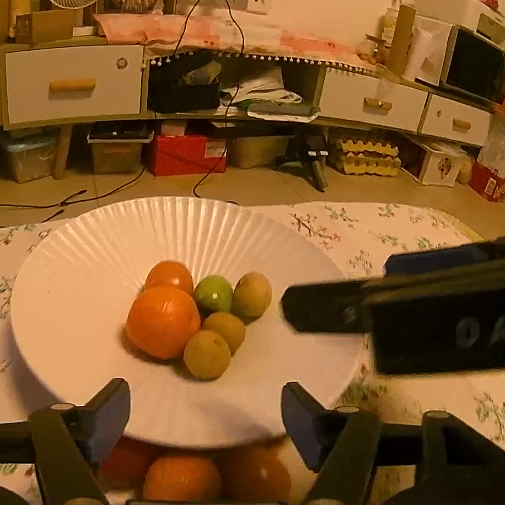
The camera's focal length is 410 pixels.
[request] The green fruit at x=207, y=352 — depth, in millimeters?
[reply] 218 millimeters
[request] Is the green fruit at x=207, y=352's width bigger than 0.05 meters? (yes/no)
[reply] no
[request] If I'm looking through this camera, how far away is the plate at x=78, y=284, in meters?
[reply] 0.256 meters
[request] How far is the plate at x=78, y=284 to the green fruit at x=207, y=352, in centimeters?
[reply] 9.8 centimeters
